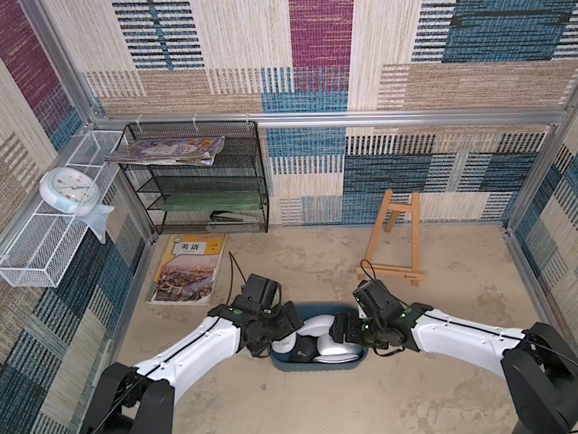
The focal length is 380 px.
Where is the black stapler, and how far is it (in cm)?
(218, 215), 111.7 cm
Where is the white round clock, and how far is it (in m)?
(73, 191), 0.764 m
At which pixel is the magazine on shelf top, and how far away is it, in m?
(158, 151), 0.884 m
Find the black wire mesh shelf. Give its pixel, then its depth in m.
(217, 196), 1.132 m
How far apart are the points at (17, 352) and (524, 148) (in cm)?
129.5
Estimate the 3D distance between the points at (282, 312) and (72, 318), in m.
0.496
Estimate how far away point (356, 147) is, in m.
1.049
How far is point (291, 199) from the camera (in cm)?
118.2
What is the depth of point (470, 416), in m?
0.854
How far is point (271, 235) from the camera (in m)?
1.218
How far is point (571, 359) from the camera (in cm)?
47.0
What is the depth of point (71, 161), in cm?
83.1
